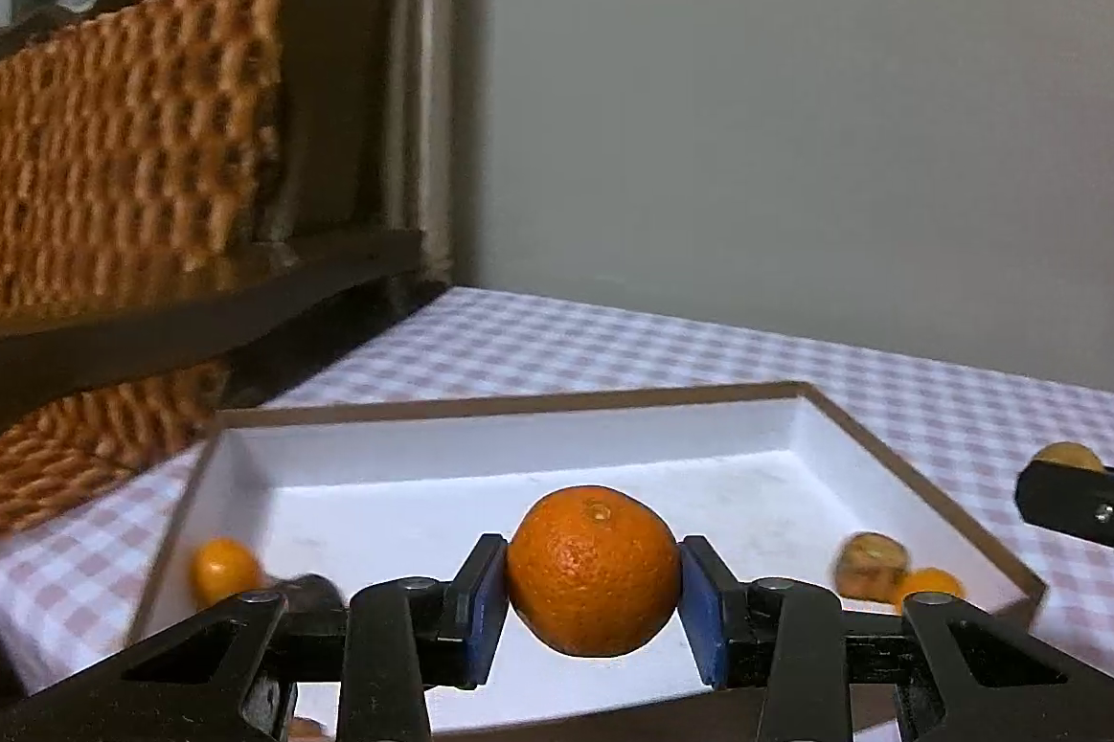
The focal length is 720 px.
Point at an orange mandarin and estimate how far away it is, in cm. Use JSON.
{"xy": [593, 572], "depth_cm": 13.1}
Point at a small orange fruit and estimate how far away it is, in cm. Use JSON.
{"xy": [224, 572], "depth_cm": 24.9}
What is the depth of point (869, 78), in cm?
57.1
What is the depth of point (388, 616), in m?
0.093
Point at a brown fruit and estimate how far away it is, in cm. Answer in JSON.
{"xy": [871, 564], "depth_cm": 28.7}
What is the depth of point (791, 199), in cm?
63.3
